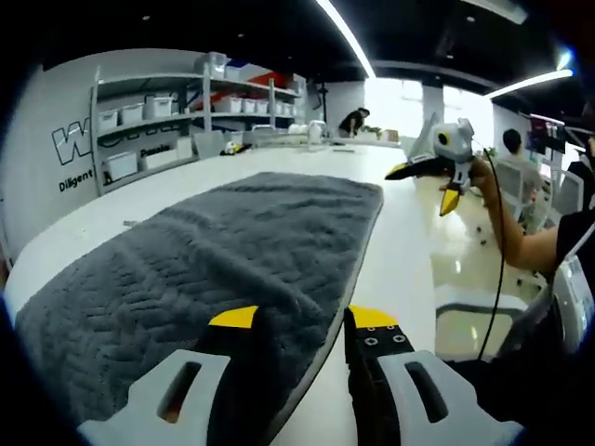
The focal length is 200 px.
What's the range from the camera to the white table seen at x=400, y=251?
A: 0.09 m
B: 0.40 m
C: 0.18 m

C

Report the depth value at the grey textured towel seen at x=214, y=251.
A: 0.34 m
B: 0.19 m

B

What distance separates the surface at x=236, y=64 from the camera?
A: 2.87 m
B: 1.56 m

A

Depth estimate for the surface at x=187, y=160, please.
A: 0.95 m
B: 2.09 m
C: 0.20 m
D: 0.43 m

B

